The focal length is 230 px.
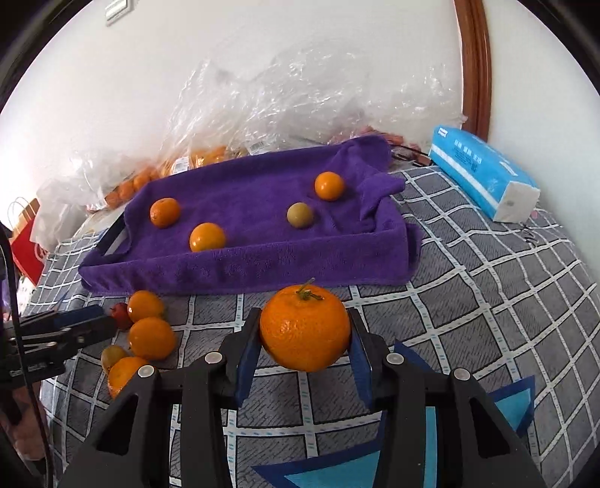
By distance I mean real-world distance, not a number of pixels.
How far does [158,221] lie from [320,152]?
0.227 metres

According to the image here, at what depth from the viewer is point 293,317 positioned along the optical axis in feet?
0.307

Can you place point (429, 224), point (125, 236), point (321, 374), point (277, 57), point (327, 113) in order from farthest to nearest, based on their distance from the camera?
point (277, 57) → point (327, 113) → point (125, 236) → point (429, 224) → point (321, 374)

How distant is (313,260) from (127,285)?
172mm

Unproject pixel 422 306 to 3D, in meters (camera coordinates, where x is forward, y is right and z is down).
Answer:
(0.138, 0.079, 0.034)

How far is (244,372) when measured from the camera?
75mm

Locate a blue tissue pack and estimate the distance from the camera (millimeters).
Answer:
(483,176), 185 millimeters

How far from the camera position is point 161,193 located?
0.986 ft

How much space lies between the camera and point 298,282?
0.161 metres

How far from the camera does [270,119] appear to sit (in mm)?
306

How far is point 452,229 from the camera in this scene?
186 mm

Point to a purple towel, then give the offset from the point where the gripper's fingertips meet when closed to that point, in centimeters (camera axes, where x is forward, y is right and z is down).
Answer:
[244,270], offset (2.8, -4.3, -2.6)

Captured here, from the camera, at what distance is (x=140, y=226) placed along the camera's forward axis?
25.4cm

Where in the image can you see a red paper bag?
(26, 247)

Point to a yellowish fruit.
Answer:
(112, 356)

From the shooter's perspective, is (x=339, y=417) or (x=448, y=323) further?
(x=448, y=323)

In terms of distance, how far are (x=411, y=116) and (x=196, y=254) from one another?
16.17 inches

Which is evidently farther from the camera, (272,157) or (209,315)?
(272,157)

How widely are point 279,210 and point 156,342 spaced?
0.172 m

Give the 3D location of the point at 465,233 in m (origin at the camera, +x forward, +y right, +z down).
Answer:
(0.174, 0.148, -0.020)

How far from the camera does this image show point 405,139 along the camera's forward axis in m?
0.335
